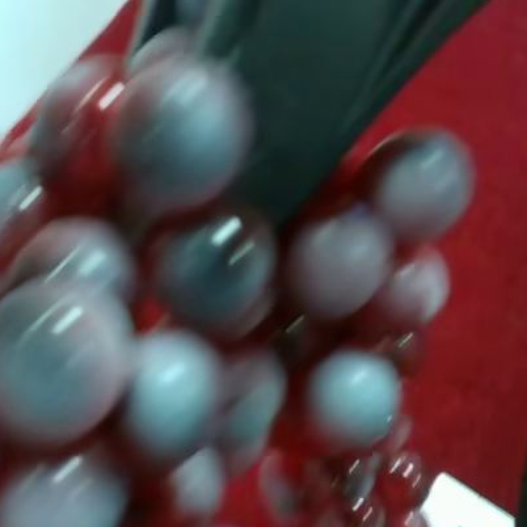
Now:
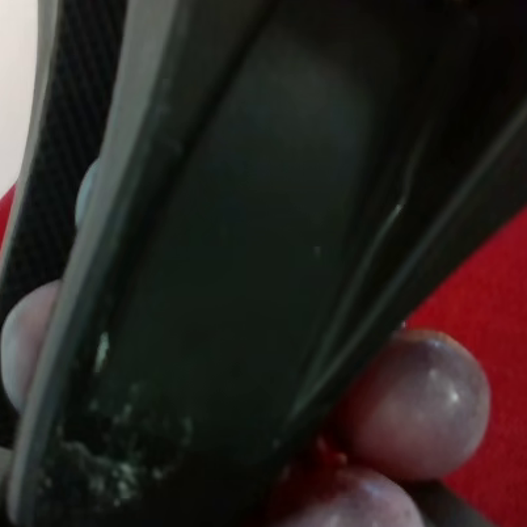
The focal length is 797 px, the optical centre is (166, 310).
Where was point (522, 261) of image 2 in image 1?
out of view
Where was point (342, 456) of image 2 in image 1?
on the gripper
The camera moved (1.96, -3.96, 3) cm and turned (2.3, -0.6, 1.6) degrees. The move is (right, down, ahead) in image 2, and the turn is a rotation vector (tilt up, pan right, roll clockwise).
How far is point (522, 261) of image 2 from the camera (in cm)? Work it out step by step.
In image 1: out of view, so can't triangulate
Estimated depth ≈ 46.2 cm
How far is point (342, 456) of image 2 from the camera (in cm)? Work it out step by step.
In image 1: it moves with the camera, so can't triangulate
Estimated depth ≈ 9.4 cm
